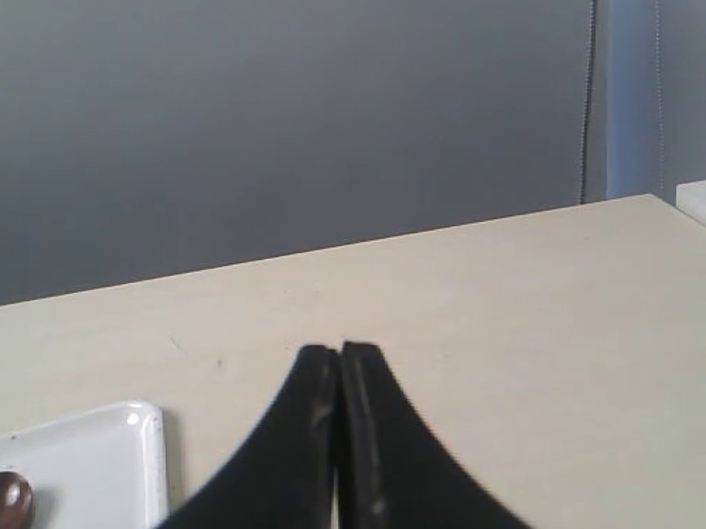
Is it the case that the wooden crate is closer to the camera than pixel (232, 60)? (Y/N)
There isn't a wooden crate in this view.
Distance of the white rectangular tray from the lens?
About 476 millimeters.
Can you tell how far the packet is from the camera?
This photo doesn't show any packet.
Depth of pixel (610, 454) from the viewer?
Roughly 416 millimeters from the viewpoint.
